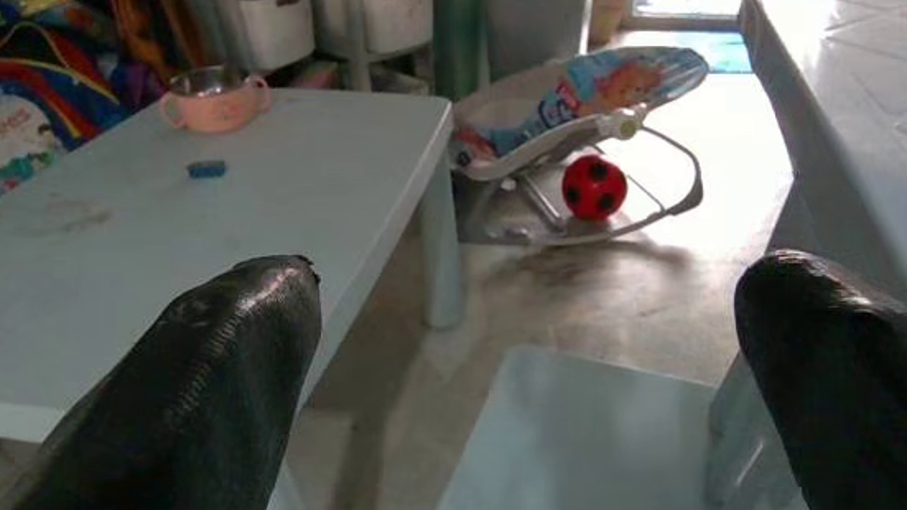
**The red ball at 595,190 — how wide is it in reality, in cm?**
It measures about 14 cm.

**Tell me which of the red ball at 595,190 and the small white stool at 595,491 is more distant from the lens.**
The red ball is farther.

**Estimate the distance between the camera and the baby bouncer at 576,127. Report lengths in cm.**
I'd say 134 cm.

